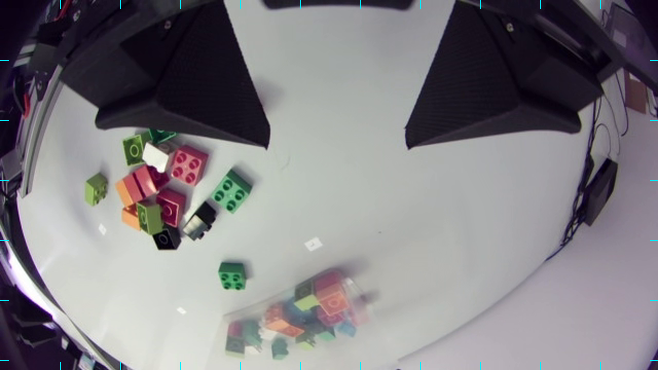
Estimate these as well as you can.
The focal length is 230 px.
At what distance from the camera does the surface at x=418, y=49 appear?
It's roughly 198 mm from the lens.
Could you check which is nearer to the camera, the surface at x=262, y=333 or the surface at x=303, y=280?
Going with the surface at x=262, y=333.
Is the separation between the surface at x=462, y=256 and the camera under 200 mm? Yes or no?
No.
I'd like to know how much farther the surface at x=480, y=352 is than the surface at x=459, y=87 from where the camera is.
Roughly 339 mm farther from the camera.
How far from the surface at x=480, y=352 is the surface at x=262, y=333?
510 mm or so.
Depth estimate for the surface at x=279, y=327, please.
It's about 251 mm away.
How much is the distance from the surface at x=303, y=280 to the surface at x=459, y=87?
It comes to 299 mm.
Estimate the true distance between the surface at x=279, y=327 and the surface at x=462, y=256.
Looks like 305 mm.
